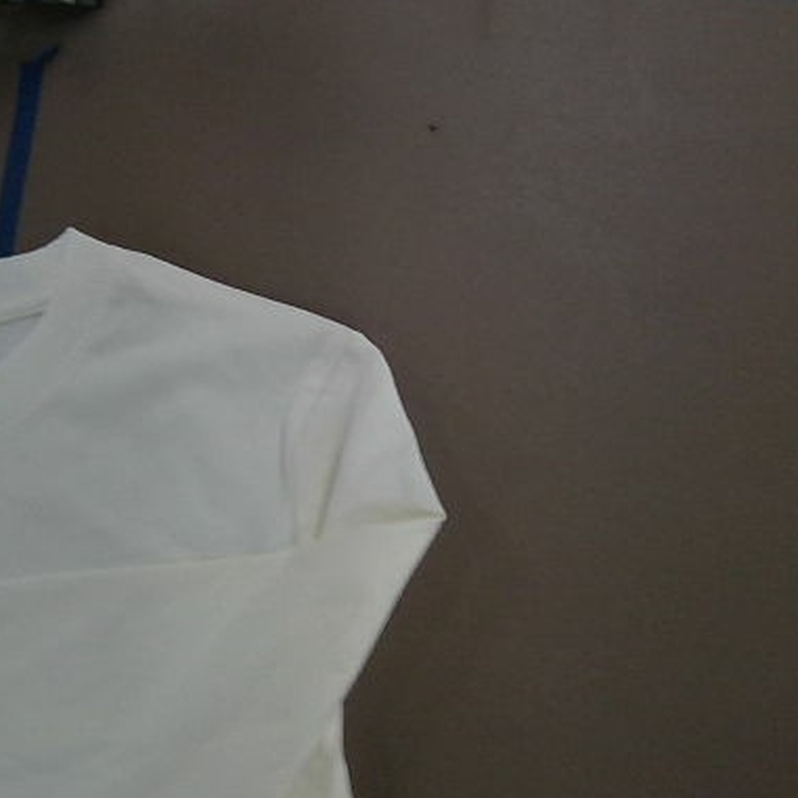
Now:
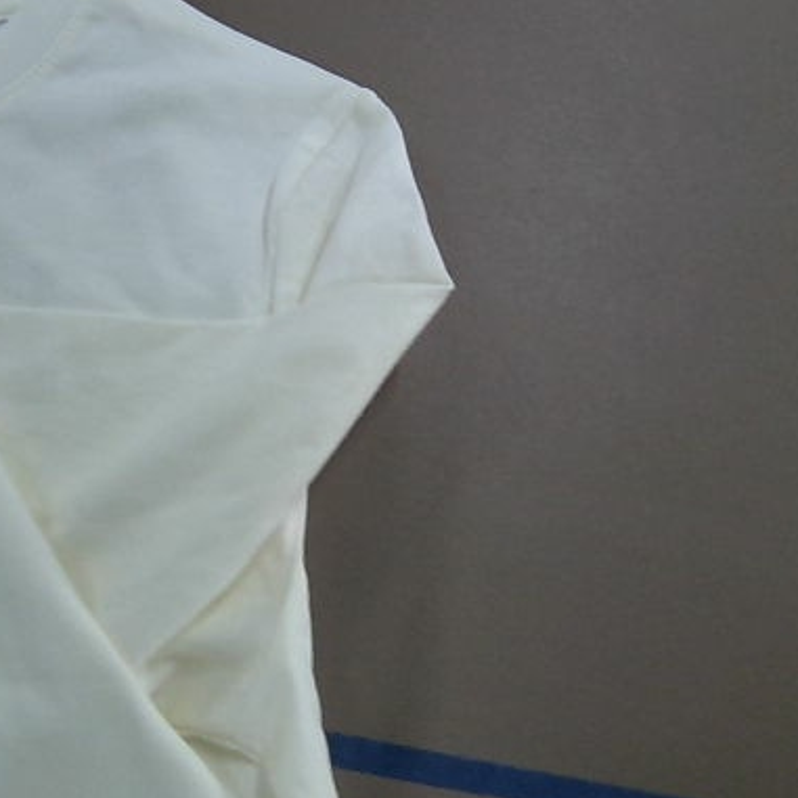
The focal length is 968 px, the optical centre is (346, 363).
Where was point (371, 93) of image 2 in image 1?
[358, 334]
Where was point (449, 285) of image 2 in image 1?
[441, 516]
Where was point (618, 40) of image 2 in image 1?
[566, 236]
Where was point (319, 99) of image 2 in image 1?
[312, 339]
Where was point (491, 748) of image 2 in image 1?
out of view
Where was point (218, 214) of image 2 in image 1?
[241, 459]
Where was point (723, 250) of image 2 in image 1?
[679, 420]
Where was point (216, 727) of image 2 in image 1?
out of view
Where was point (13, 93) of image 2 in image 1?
[55, 378]
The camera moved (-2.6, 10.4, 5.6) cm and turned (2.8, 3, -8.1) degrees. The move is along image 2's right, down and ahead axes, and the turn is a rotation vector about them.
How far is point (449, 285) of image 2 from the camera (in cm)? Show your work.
Match in image 1: (441, 516)
Lens distortion: small
Corrected for the turn = (441, 516) rotated by (-2.8, -3, 8.1) degrees = (365, 573)
Shift in y = 573 − 285 = 288 px
Pixels from centre = 573 − 363 = 210 px
Depth = (focal length × move down − pixels from centre × move ahead) / shift = (968 × 10.4 − 210 × 5.6) / 288 = (10067.2 − 1176) / 288 = 8891.2 / 288 = 30.9 cm
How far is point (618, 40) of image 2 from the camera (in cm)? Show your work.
Match in image 1: (566, 236)
Lens distortion: small
Corrected for the turn = (566, 236) rotated by (-2.8, -3, 8.1) degrees = (525, 313)
Shift in y = 313 − 40 = 273 px
Pixels from centre = 313 − 363 = -50 px
Depth = (focal length × move down − pixels from centre × move ahead) / shift = (968 × 10.4 − (-50) × 5.6) / 273 = (10067.2 − (-280)) / 273 = 10347.2 / 273 = 37.9 cm
